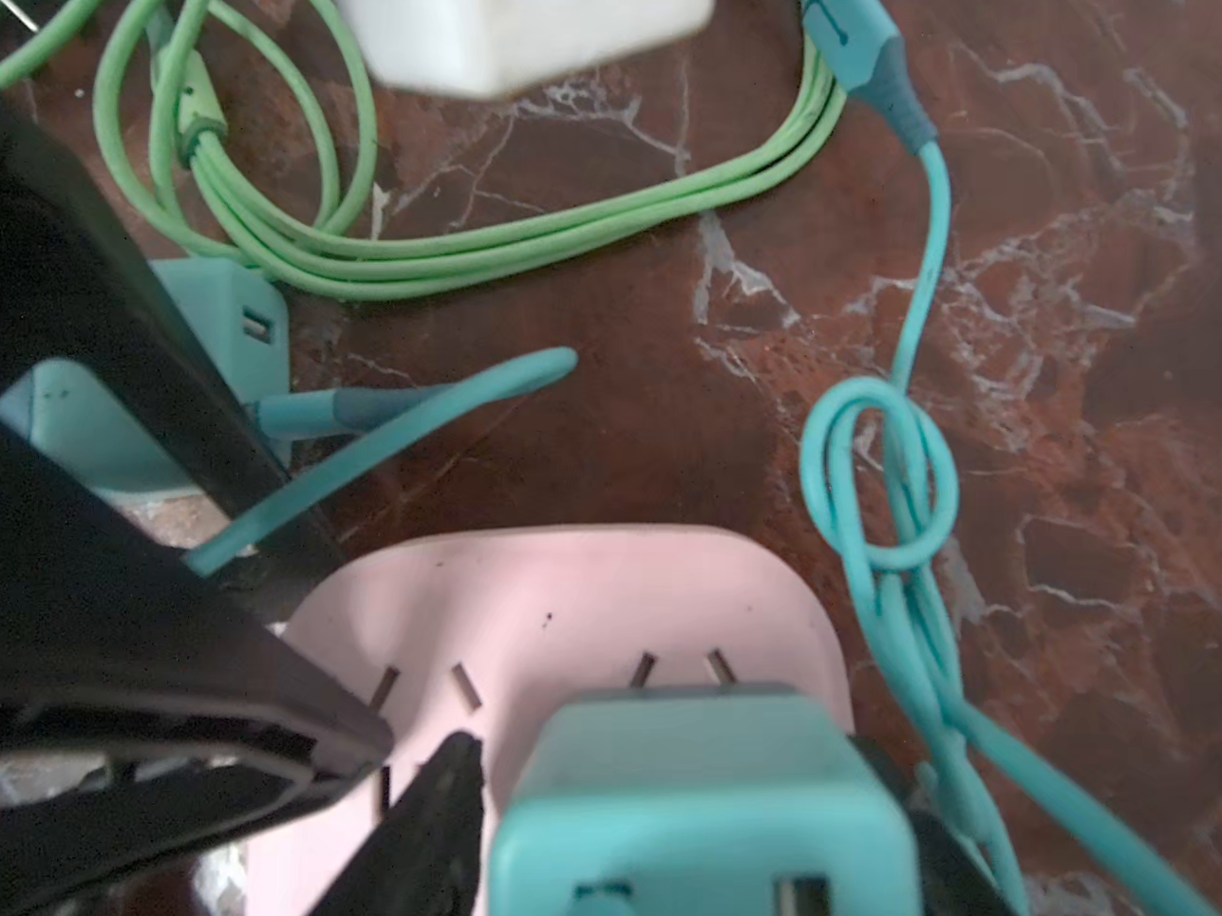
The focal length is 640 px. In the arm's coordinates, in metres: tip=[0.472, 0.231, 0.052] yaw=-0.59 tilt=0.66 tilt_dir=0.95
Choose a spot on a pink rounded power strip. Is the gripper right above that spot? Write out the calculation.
Pink rounded power strip: at (466, 631)
Going straight down, the gripper lands at: (642, 762)
Gap right in the image ≈ -0.029 m
Gap up in the image ≈ 0.016 m
Image right, in the arm's axes = (cos(yaw), sin(yaw)) = (cos(-0.59), sin(-0.59)) = (0.831, -0.556)
Image up, in the arm's axes = (-sin(yaw), cos(yaw)) = (0.556, 0.831)
Move = gap right × image right + gap up × image up = -0.029 × (0.831, -0.556) + 0.016 × (0.556, 0.831) = (-0.015, 0.029) m
New position = tip + move = (0.472, 0.231) + (-0.015, 0.029) = (0.457, 0.260) m
Length of the move = √((-0.015)² + 0.029²) = 0.033 m
Lined up (within 0.02 m)? 0.033 ≥ 0.02, so no
